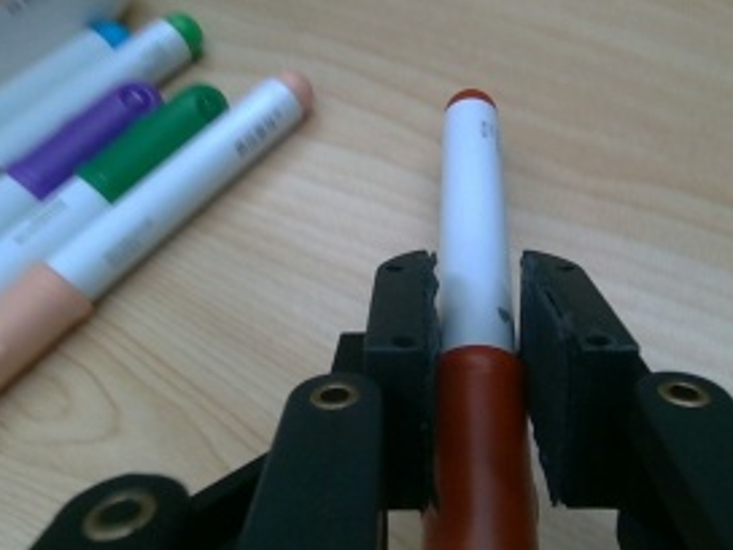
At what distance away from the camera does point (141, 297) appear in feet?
0.532

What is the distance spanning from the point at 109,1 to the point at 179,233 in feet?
0.293

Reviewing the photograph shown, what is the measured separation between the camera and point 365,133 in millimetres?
184

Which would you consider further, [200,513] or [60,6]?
[60,6]

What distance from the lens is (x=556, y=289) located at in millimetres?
84

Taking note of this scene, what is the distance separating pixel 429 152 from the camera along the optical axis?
7.03 inches

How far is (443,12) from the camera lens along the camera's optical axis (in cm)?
21.1

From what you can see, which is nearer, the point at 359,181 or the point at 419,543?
the point at 419,543

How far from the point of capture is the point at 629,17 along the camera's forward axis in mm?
202

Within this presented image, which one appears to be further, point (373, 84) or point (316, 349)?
point (373, 84)

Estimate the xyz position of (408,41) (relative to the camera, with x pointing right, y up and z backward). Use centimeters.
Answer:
(1.5, 8.2, -20.4)

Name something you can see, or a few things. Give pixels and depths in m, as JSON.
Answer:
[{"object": "red-capped white marker", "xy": [472, 235], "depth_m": 0.126}, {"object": "loose markers", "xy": [60, 206], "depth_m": 0.161}]

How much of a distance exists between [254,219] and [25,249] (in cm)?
5.6

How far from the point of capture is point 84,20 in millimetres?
195

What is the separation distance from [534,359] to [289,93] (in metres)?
0.123

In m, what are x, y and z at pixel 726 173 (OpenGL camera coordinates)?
(0.108, 0.030, -0.165)

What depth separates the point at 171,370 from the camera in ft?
0.496

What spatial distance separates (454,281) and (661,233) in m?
0.080
